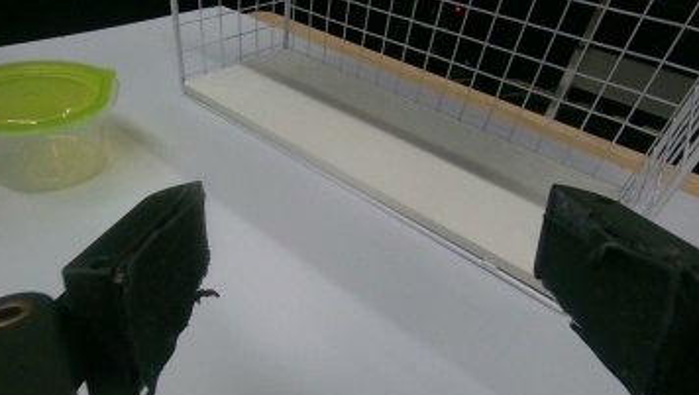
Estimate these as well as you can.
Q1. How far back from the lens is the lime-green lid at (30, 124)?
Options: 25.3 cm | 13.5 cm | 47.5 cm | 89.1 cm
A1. 25.3 cm

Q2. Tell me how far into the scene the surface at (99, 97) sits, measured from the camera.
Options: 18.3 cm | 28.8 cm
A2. 28.8 cm

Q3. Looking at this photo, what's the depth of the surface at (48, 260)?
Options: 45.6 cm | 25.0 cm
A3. 25.0 cm

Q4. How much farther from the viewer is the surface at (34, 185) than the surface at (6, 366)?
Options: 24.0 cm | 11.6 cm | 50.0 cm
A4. 24.0 cm

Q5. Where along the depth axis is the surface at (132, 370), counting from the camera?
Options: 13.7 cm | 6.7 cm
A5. 6.7 cm

